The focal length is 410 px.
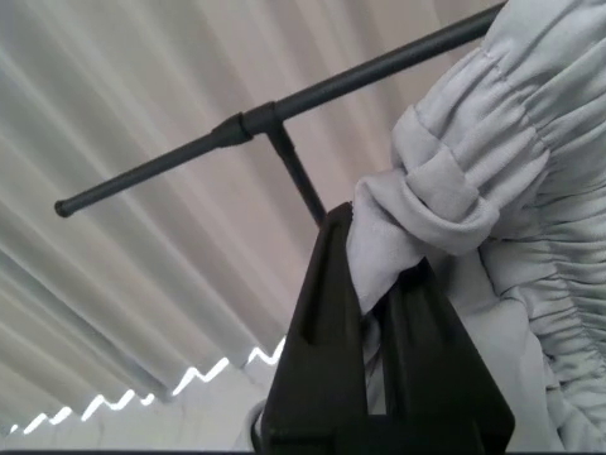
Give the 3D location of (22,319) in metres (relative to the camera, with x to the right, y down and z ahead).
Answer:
(-1.094, 0.359, 1.651)

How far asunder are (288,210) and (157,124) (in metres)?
0.463

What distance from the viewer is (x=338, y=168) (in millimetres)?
1255

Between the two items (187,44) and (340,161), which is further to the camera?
(340,161)

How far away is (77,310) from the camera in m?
1.582

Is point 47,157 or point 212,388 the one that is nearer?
point 47,157

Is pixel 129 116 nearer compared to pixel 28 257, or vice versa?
pixel 129 116

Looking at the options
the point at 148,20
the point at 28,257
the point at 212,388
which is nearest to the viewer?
the point at 148,20

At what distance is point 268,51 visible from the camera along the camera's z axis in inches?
42.09

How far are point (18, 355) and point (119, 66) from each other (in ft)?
4.587

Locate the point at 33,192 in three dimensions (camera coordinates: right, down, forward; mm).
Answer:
(-839, -108, 1321)

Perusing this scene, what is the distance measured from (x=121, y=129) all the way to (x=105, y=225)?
34.9 centimetres

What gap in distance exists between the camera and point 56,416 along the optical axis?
2.053 metres

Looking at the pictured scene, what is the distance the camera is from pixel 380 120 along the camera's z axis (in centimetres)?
115.3

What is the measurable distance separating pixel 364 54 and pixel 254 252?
0.749 metres

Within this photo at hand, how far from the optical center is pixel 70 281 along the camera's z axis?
1.524 meters

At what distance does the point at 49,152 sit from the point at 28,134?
69 mm

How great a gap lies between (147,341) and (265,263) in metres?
0.656

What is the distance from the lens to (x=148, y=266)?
1.476 m

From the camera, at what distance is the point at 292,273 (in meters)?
1.502

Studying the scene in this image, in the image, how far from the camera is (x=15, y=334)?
1.720 meters

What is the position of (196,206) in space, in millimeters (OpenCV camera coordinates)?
(-345, -67, 1365)

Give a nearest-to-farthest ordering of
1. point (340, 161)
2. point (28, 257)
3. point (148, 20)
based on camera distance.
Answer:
1. point (148, 20)
2. point (340, 161)
3. point (28, 257)
